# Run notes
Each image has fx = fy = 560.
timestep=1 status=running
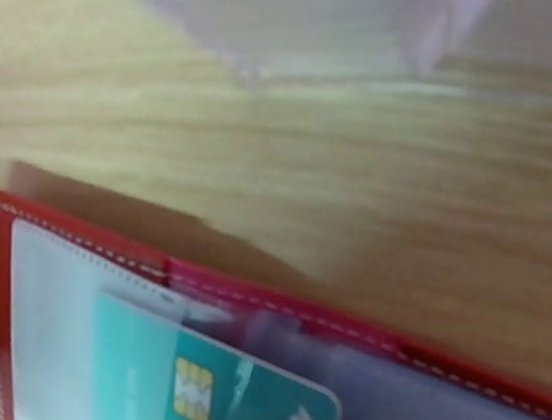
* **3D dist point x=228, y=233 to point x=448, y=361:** 44 mm
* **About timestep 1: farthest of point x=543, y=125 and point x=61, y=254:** Point x=61, y=254
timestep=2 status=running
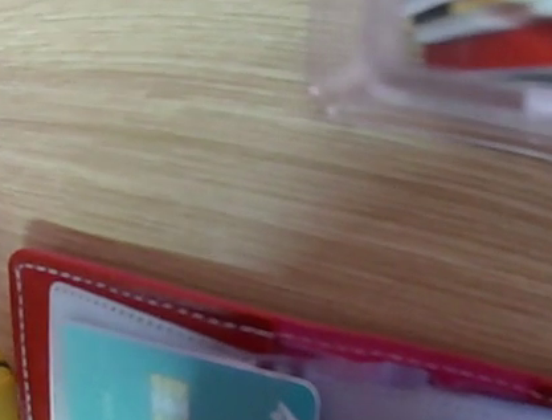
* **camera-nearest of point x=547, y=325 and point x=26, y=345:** Point x=547, y=325
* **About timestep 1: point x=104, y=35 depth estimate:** 110 mm
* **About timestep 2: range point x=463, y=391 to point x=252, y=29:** 65 mm
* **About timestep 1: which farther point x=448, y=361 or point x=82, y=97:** Point x=82, y=97
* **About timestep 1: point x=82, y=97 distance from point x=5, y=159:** 33 mm
